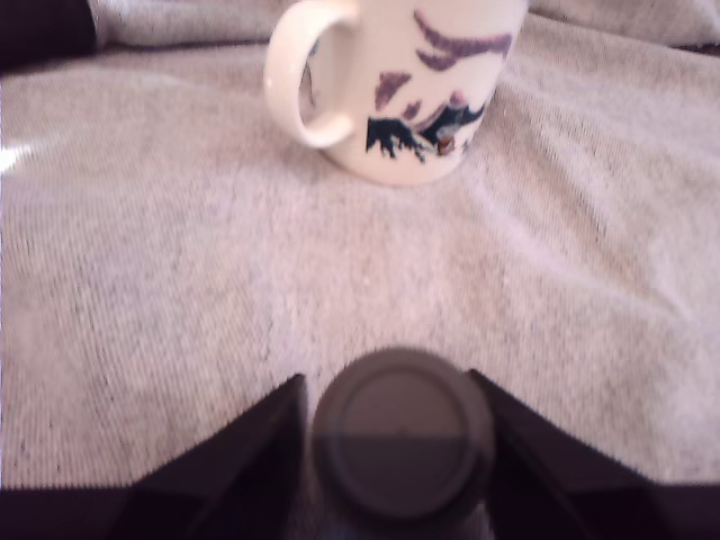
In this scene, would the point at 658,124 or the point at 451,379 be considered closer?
the point at 451,379

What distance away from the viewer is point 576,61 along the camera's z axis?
0.282 metres

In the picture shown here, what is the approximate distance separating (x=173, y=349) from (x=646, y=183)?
0.197m

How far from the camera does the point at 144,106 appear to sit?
215 mm

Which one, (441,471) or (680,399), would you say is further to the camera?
(680,399)

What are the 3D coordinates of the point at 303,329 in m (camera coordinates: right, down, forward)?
(-0.018, 0.018, 0.150)

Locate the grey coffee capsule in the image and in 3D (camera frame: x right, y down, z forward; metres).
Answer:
[404, 432], at (0.008, 0.031, 0.095)

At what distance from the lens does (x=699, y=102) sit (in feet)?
0.890

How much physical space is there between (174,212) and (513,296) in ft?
0.387

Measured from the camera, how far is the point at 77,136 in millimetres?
196

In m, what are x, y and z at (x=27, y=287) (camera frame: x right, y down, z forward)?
(-0.098, 0.005, 0.149)

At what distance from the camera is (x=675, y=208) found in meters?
0.209

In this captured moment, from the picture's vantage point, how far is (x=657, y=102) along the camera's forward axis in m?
0.265

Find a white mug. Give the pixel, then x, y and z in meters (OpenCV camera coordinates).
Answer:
(416,91), at (0.018, -0.059, 0.170)

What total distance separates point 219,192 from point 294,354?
73 mm

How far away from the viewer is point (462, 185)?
20.4 cm

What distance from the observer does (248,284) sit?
159mm

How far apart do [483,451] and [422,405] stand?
14 mm

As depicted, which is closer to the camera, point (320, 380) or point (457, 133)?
point (320, 380)
